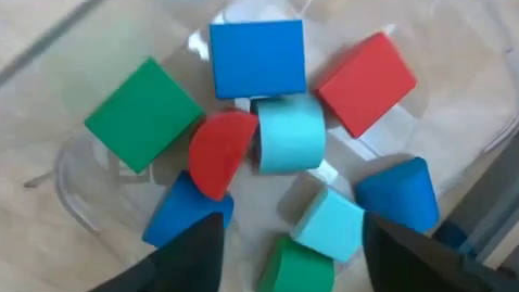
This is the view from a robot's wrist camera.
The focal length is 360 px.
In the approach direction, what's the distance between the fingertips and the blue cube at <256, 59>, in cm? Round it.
5 centimetres.

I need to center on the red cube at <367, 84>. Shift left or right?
Right.

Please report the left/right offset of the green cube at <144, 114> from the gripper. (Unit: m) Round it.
Left: 0.06 metres.

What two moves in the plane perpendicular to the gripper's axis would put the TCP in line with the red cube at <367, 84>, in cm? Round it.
Right: 4 centimetres, then up: 3 centimetres.

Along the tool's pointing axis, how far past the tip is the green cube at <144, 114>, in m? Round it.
0.04 metres.

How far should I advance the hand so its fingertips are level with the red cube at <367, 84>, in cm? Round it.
6 centimetres.

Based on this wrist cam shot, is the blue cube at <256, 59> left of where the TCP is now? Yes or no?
Yes.

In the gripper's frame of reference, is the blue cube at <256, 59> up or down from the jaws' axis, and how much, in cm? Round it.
Up: 5 centimetres.

